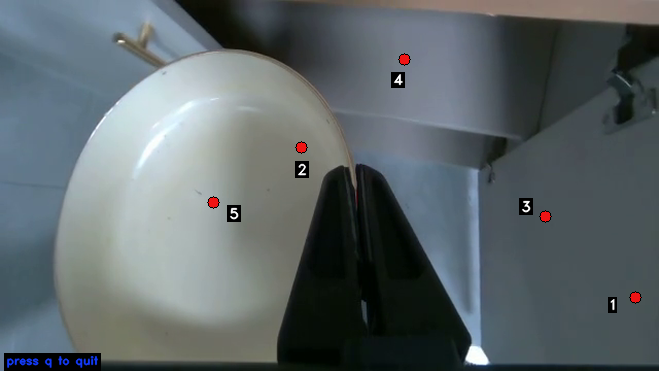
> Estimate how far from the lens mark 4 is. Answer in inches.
Approximately 21.8 in
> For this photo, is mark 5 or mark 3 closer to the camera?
Mark 5
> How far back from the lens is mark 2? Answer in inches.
Approximately 6.5 in
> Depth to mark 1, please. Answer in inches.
Approximately 9.6 in
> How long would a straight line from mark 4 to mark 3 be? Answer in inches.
Approximately 12.5 in
